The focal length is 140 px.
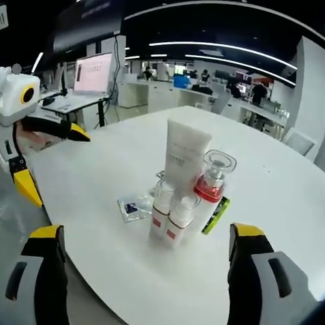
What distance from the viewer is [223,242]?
233mm

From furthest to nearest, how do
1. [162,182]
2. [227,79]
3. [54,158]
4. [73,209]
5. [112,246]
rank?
[227,79], [54,158], [73,209], [112,246], [162,182]

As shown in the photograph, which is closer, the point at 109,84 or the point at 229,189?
the point at 229,189

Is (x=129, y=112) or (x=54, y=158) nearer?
(x=54, y=158)

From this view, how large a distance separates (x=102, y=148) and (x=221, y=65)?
5.349 m

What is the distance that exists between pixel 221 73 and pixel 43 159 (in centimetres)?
541.9

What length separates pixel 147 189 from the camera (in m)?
0.335

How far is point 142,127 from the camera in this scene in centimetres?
65.1

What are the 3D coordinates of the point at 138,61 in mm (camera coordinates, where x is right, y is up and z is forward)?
(-789, 3789, 4398)

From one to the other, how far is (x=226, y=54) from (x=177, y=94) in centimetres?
340.8

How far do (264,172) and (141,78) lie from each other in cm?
429.9

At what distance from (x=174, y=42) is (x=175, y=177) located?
5.399 meters

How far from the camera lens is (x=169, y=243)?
0.209 meters

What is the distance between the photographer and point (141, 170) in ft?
1.299

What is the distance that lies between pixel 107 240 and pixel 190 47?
19.222ft

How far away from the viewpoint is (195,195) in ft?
0.558

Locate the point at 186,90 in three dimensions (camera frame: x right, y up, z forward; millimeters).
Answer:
(467, 1318, 2421)

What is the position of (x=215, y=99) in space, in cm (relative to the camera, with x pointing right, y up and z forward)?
(91.1, 105.2, 217.5)

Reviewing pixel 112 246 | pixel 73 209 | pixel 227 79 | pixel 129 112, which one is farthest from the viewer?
pixel 227 79

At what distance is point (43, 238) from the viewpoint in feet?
0.199

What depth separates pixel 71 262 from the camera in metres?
0.165

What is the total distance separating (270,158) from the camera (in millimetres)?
551

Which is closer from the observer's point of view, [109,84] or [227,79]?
[109,84]
